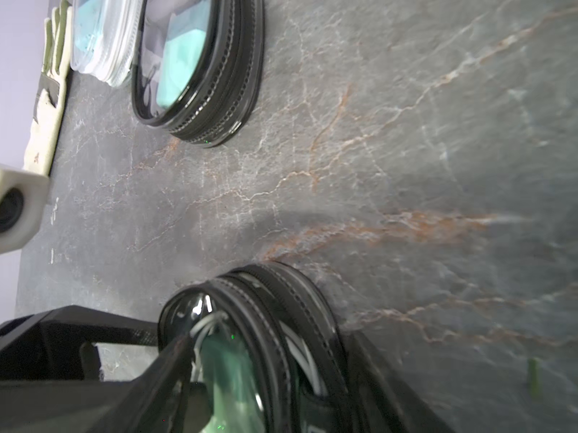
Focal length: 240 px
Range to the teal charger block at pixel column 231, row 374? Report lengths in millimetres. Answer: ~92 mm.
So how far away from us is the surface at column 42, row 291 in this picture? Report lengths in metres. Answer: ~0.299 m.
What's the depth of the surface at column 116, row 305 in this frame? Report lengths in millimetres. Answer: ~200 mm.
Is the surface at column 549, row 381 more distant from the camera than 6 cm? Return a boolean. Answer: True
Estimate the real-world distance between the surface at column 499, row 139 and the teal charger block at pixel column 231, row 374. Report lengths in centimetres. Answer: ~12.0 cm.
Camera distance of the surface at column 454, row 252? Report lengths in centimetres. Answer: ~8.8 cm.
